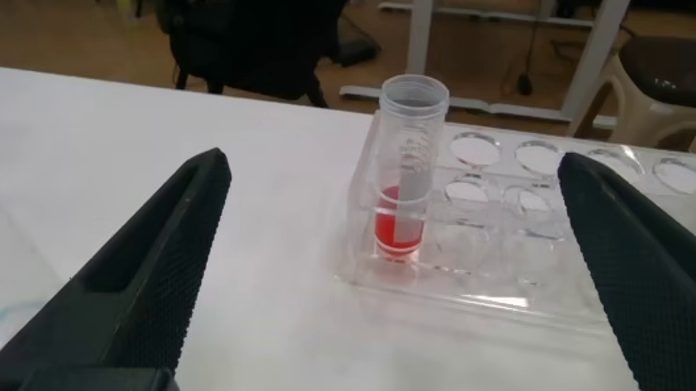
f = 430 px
(1) does the spot at (461, 360) exceed 0.16 metres in distance from the camera
Reply YES or NO.
Solution: YES
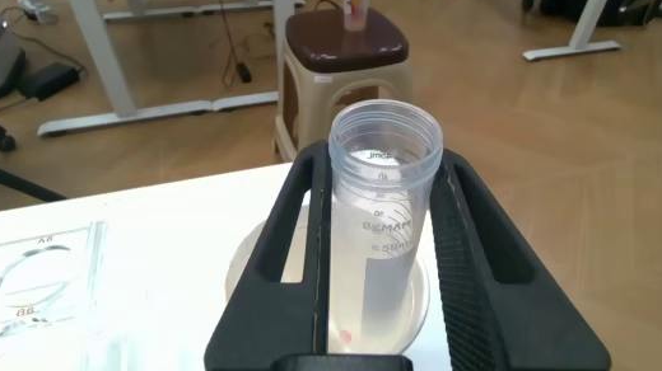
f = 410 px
(2) does the spot at (506, 66) exceed 1 metre in distance from the camera
Reply YES or NO.
Solution: YES
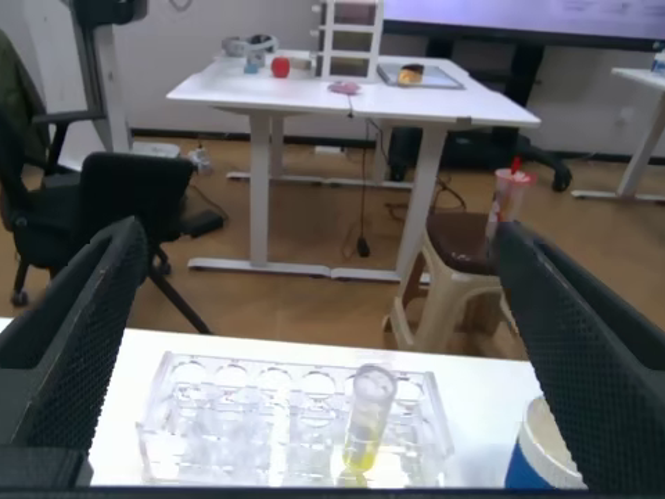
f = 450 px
(3) does the spot at (574, 117) exceed 7 metres in distance from the camera
Reply YES or NO.
Solution: NO
